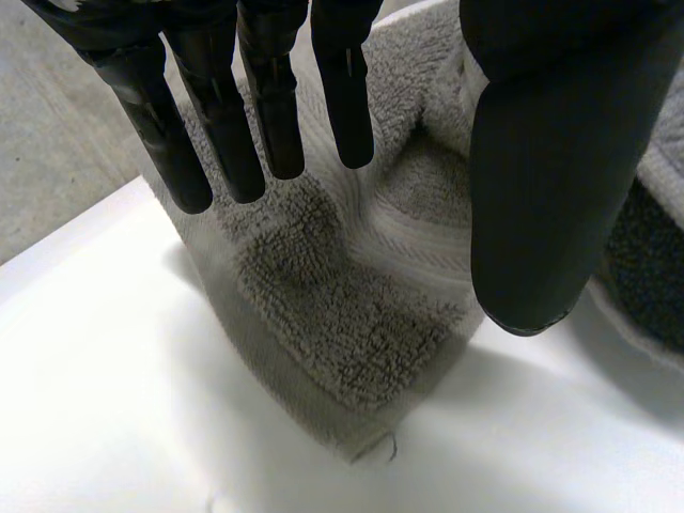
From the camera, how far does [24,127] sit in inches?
19.19

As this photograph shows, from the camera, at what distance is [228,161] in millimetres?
130

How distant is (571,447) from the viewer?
12.0 centimetres

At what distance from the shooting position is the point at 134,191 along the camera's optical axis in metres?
0.52

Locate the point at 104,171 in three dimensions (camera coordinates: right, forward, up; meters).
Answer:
(-0.316, 0.552, 0.117)

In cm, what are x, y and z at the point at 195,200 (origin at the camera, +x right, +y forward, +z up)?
(-4.5, 12.7, 1.8)

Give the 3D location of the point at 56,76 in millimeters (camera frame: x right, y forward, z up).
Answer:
(-345, 499, 221)

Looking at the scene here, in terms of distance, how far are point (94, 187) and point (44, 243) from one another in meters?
0.10

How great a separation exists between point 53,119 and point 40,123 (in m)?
0.02

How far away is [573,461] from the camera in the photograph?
11.7 cm

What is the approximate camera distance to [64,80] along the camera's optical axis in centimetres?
50.6

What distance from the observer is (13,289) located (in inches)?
16.25

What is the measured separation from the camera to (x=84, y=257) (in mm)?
405

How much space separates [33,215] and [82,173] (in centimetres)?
7.6

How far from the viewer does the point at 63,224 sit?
0.53m
